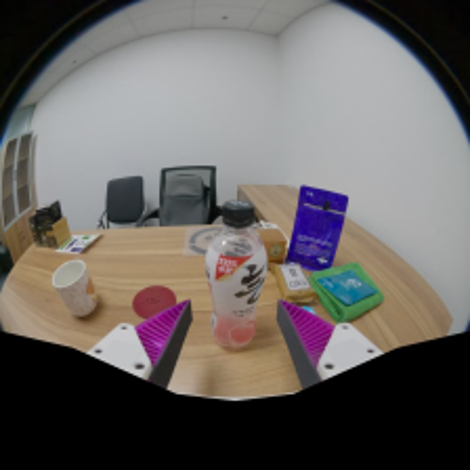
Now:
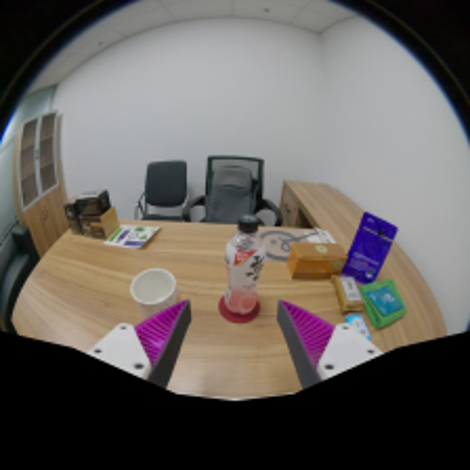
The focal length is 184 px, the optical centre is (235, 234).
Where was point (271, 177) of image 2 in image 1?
[229, 185]
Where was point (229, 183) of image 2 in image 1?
[181, 192]
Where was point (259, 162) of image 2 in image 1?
[211, 170]
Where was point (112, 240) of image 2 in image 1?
[63, 248]
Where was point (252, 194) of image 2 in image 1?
[205, 201]
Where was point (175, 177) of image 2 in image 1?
[132, 192]
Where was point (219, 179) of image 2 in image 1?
[171, 189]
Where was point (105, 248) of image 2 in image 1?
[56, 255]
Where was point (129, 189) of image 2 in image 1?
[93, 209]
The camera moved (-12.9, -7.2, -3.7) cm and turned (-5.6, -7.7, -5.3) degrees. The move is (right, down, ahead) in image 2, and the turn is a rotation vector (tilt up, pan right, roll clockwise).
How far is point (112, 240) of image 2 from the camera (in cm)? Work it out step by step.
Match in image 1: (63, 248)
Lens distortion: too large to triangulate
Depth ≈ 55.6 cm
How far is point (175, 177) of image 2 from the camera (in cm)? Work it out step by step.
Match in image 1: (132, 192)
Lens distortion: too large to triangulate
Depth ≈ 140.6 cm
